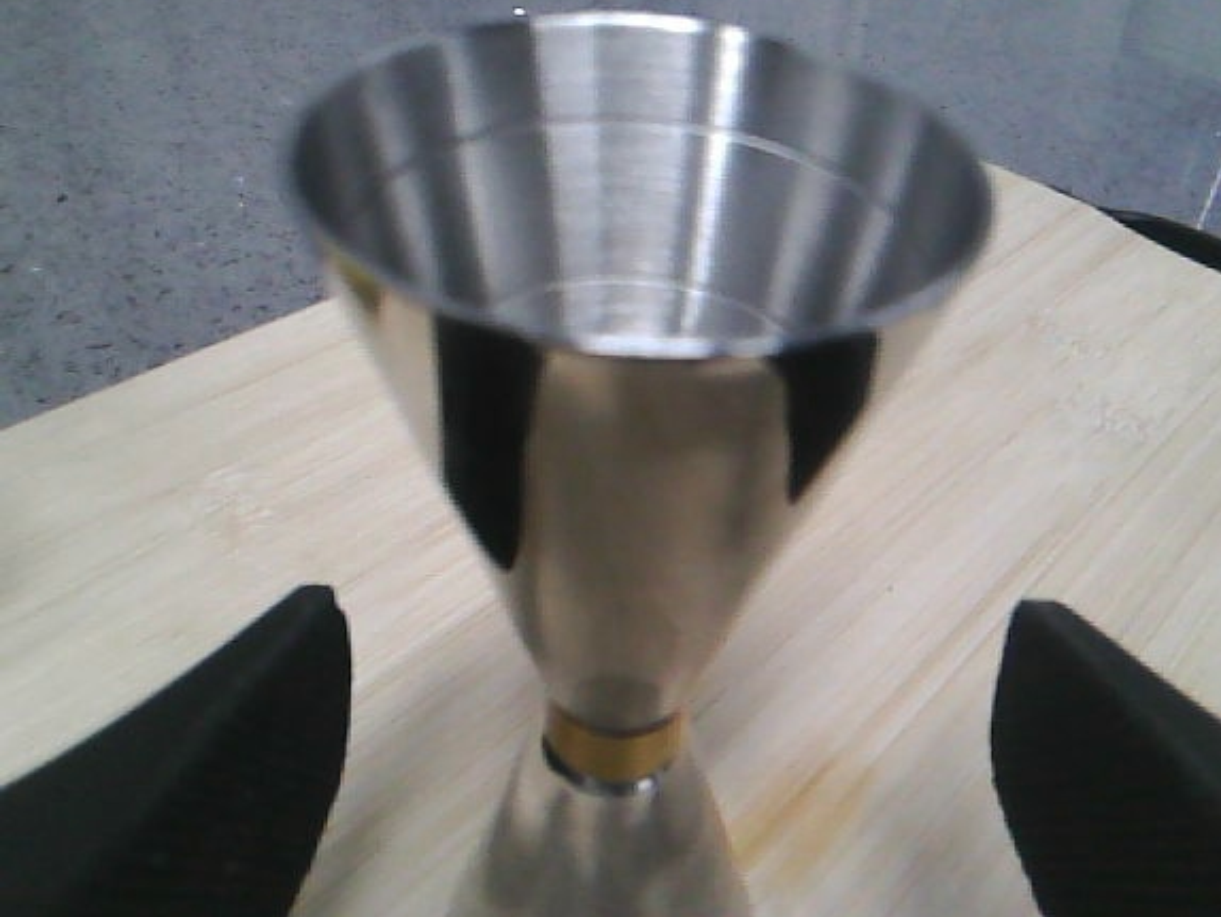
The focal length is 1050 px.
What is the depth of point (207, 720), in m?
0.083
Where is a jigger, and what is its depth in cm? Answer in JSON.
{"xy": [641, 252], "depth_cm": 9.2}
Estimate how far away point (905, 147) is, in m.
0.081
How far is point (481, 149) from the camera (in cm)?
8.4
